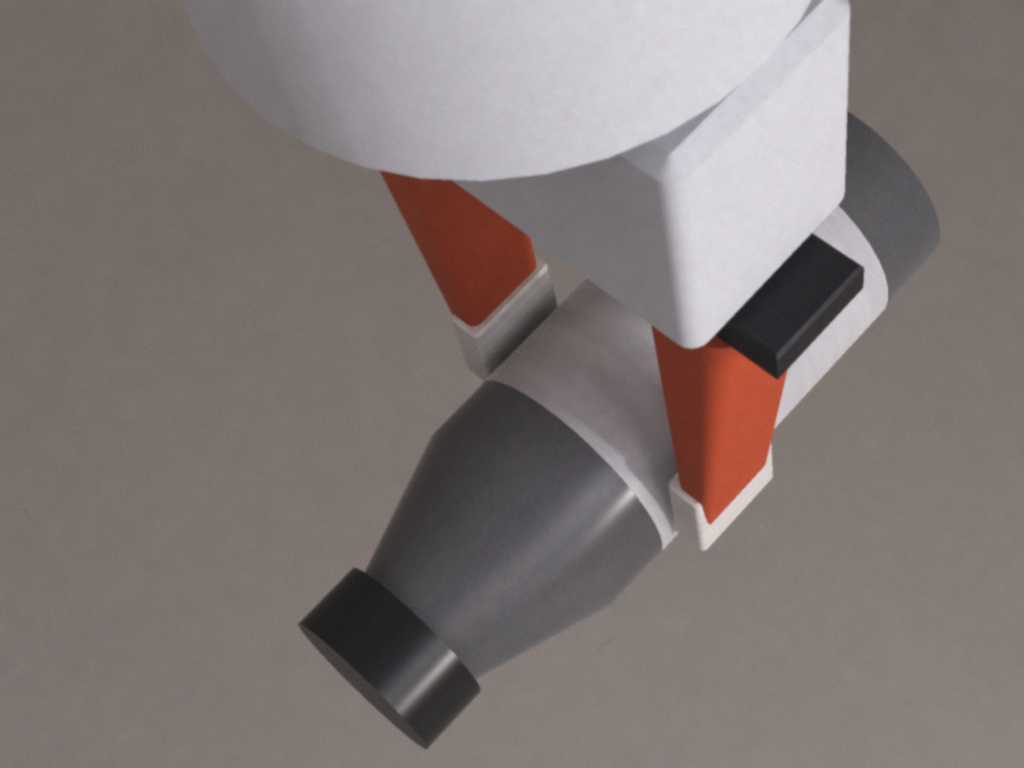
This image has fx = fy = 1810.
Q1. How far off is the spot at pixel <343, 105> from whoever took this picture? No need to be exact.
A1. 0.18 metres

Q2. depth from camera for the spot at pixel <537, 127>
No need to be exact.
A2. 0.18 metres

Q3. In this image, which is closer: the spot at pixel <604, 34> or the spot at pixel <489, 265>?
A3. The spot at pixel <604, 34>

Q4. What's the z-distance of the spot at pixel <186, 53> from the camera? No need to be exact.
A4. 1.10 metres

Q5. Which is closer: the spot at pixel <56, 374>, the spot at pixel <660, 487>?
A5. The spot at pixel <660, 487>

